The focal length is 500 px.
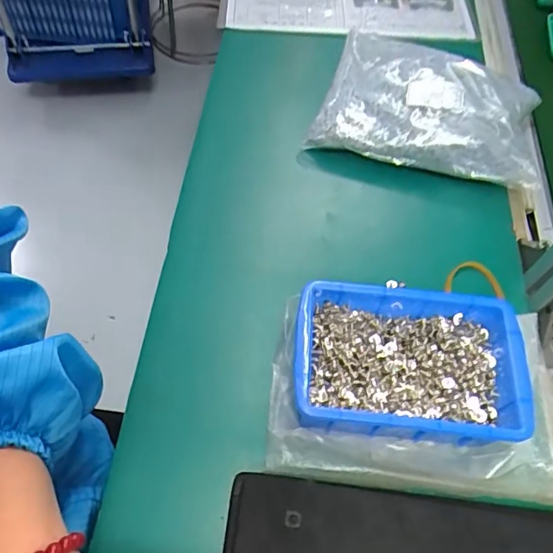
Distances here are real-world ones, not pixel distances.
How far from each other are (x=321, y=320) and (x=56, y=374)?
177mm

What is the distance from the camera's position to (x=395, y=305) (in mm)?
363

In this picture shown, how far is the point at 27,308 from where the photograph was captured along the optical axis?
0.319 m

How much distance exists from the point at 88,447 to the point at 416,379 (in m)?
0.248

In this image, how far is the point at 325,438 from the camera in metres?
0.339

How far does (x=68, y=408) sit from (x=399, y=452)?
220mm

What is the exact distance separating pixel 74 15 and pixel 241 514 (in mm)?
1403

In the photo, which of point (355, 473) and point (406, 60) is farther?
point (406, 60)

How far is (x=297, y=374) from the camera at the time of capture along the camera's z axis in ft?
1.052

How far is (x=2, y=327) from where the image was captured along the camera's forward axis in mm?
287

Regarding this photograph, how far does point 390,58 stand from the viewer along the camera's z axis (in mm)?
528

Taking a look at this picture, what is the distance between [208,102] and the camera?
568mm

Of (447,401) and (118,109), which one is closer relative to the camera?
(447,401)

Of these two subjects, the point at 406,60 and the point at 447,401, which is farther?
the point at 406,60

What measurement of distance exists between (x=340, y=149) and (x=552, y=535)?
1.147 feet

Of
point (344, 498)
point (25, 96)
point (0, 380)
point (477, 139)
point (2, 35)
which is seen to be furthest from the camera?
point (25, 96)

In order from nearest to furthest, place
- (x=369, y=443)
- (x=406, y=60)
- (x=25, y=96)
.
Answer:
(x=369, y=443), (x=406, y=60), (x=25, y=96)

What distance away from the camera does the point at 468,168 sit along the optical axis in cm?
47.2

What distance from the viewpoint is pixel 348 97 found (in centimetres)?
49.7

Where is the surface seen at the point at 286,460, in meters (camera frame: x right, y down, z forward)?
(0.006, 0.122, 0.329)

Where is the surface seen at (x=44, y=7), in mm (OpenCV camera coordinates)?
(-572, -664, 1230)

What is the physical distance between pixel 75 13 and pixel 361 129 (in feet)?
3.768

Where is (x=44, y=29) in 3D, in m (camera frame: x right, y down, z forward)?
(-0.616, -0.657, 1.321)
